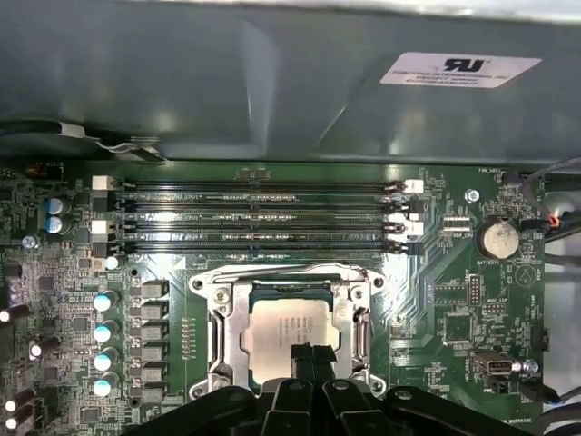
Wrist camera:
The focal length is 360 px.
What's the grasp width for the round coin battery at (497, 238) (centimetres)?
I'd estimate 2.4 centimetres.
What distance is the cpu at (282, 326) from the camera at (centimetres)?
18.1 centimetres, roughly.
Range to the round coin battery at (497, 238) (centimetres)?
Estimated at 19.2 centimetres.
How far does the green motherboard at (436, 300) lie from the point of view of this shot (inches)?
I'd say 7.7 inches.
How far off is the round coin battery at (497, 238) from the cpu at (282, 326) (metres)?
I'd say 0.124 metres.
